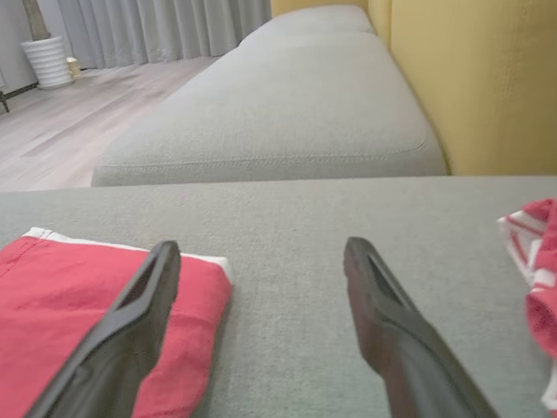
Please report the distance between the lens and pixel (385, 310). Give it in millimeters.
approximately 82 millimetres
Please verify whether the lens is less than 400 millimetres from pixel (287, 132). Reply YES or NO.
NO
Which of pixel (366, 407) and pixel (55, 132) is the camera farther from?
pixel (55, 132)
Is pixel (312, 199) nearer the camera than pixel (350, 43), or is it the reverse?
pixel (312, 199)
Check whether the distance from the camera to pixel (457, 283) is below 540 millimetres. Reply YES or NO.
YES
